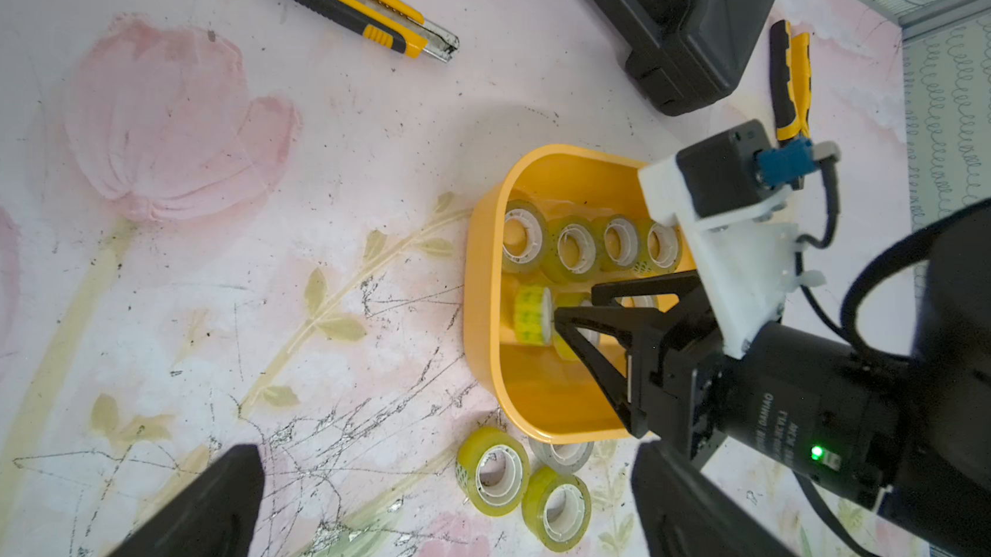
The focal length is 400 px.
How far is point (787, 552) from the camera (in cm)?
6.2
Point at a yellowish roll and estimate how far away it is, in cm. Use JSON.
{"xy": [653, 252], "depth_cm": 31.7}
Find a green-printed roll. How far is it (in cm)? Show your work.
Location: (571, 257)
Edges: (568, 217), (571, 282)
Size in the image = sqrt((571 - 568)**2 + (282 - 217)**2) = 65 px
Actual size ~ 4.5 cm
Distance = focal length * actual size / size in the image = 400 * 4.5 / 65 = 27.7 cm
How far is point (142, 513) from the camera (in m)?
0.20
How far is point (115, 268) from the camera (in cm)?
20.4
